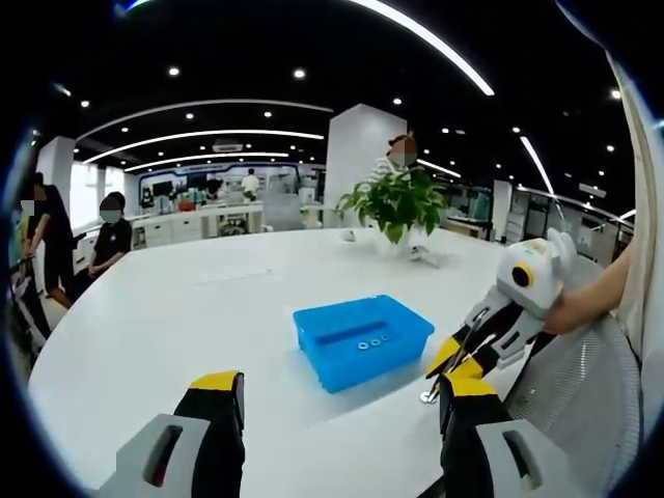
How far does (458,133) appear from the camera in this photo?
3165 millimetres

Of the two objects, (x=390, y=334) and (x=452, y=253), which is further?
(x=452, y=253)

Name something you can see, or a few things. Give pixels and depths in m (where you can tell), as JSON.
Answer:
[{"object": "container", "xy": [332, 367], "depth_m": 0.212}, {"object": "tweezers", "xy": [435, 390]}, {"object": "potted plant", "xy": [399, 202], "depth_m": 0.672}]

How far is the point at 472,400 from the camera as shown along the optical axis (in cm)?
7.5

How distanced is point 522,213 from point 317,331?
18.899ft

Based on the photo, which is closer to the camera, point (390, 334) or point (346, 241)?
point (390, 334)

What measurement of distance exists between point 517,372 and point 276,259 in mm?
696

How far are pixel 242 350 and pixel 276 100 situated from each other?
13.137 ft

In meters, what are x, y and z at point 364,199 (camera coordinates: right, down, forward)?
(0.072, -0.258, 0.768)

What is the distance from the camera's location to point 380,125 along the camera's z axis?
276.6 cm

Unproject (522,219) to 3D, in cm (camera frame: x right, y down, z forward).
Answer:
(425.6, -122.8, 389.2)

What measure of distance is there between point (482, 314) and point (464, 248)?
1037mm

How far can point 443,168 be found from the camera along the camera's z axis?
4.43 m

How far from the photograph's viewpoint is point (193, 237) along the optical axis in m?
2.06

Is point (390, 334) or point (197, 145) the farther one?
point (197, 145)

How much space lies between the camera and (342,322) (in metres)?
0.34

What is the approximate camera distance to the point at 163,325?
29.4 cm

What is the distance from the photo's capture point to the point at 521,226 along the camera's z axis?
3.94 meters
